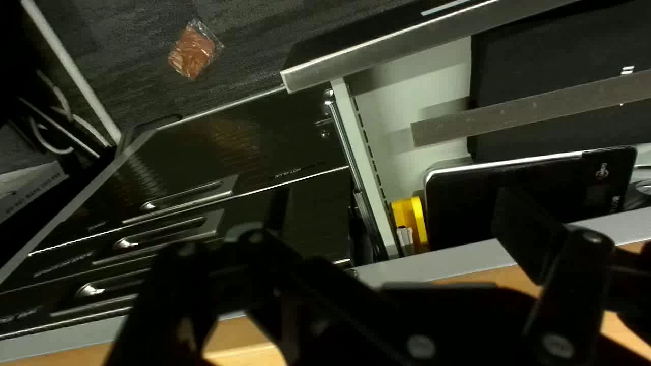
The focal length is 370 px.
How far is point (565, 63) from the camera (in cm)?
30.1
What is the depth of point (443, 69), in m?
0.323
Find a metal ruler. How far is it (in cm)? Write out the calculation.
Pixel: (533, 110)
Opposite edges: (529, 96), (535, 122)
Apparent size = sqrt((535 - 529)**2 + (122 - 96)**2) = 27 px
Physical size ~ 2.4 cm
Depth = focal length * physical size / apparent size = 370 * 2.4 / 27 = 32.9 cm
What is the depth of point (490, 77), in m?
0.309
